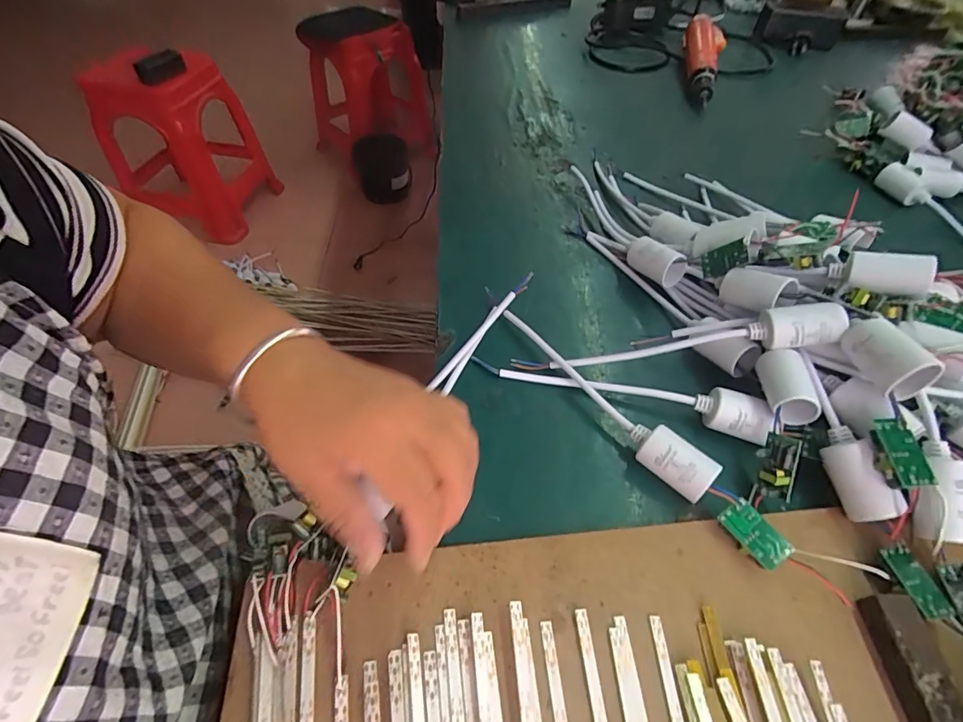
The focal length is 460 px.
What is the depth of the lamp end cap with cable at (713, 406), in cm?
32.1
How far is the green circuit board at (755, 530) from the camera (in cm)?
26.1
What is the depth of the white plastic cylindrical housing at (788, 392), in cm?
29.6
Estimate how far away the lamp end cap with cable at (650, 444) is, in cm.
31.6
